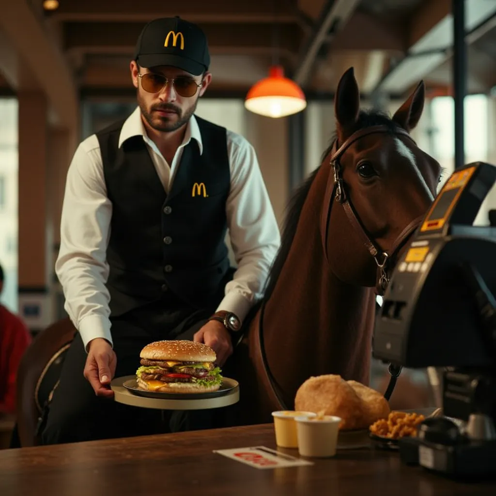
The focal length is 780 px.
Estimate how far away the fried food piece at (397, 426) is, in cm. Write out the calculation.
Endpoints: (370, 426), (417, 430)
True span ≈ 8.5 cm
Span in pixels = √((417 − 370)² + (430 − 426)²) = 47 px
Depth = focal length × true span / span in pixels = 780 × 8.5 / 47 = 141.1 cm
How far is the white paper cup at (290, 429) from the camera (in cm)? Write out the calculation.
Endpoints: (271, 415), (315, 415)
True span ≈ 7.5 cm
Span in pixels = 315 − 271 = 44 px
Depth = focal length × true span / span in pixels = 780 × 7.5 / 44 = 133.0 cm
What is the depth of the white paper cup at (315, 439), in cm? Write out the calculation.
Endpoints: (295, 421), (341, 421)
True span ≈ 7.6 cm
Span in pixels = 341 − 295 = 46 px
Depth = focal length × true span / span in pixels = 780 × 7.6 / 46 = 128.9 cm
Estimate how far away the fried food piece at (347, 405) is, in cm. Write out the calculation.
Endpoints: (303, 382), (386, 417)
True span ≈ 16.6 cm
Span in pixels = √((386 − 303)² + (417 − 382)²) = 90 px
Depth = focal length × true span / span in pixels = 780 × 16.6 / 90 = 143.9 cm
